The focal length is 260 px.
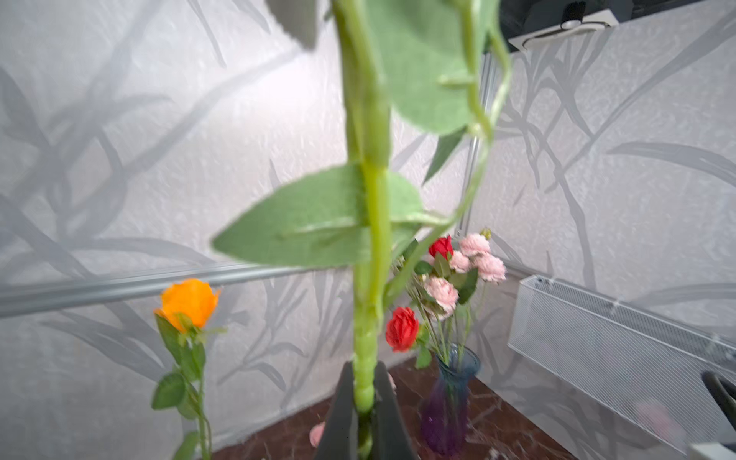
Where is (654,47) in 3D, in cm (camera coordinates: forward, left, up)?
(53.0, -59.4, 35.0)

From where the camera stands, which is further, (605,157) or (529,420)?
(529,420)

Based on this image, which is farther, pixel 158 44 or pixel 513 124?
pixel 513 124

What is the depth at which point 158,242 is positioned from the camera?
1.496ft

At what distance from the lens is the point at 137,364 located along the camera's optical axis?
47.9 cm

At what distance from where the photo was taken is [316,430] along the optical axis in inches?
22.93

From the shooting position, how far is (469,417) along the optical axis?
0.70 m

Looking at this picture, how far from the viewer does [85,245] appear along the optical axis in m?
0.40

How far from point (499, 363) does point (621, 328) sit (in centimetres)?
36.3

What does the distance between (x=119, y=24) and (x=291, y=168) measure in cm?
31.0

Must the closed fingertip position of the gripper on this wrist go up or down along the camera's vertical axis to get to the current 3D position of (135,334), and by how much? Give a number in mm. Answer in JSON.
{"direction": "down", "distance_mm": 127}

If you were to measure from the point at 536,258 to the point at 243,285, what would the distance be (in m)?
0.77

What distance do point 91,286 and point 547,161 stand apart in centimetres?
100.1

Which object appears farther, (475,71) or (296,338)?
(296,338)

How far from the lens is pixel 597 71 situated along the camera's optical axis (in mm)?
607

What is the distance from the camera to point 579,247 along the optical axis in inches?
25.62

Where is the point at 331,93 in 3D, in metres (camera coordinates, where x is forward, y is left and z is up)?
(0.563, 0.078, 0.277)

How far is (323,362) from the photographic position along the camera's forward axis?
72.8 cm

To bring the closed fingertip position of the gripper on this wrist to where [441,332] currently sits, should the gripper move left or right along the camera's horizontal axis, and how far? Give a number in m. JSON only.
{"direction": "right", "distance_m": 0.170}

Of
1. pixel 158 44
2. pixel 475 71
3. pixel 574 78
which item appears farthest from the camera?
pixel 574 78

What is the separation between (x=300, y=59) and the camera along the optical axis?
0.51 meters

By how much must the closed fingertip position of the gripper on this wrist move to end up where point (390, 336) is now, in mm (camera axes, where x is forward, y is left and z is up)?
(415, -48, -147)

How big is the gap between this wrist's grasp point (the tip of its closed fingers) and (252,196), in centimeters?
50.3

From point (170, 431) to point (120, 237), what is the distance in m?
0.40

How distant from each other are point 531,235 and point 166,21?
91.2cm

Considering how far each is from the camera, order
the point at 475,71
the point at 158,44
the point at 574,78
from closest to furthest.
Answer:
the point at 475,71 → the point at 158,44 → the point at 574,78

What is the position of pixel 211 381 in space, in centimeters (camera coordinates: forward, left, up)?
(56.3, 34.0, -31.2)
